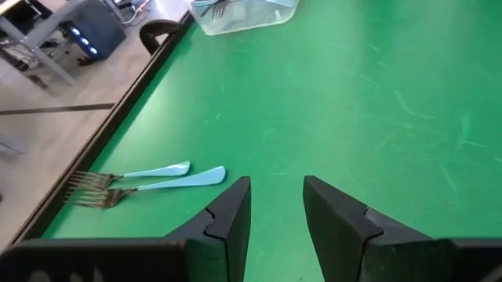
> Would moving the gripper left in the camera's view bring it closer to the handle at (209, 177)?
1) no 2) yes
2)
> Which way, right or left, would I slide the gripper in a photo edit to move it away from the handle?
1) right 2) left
1)
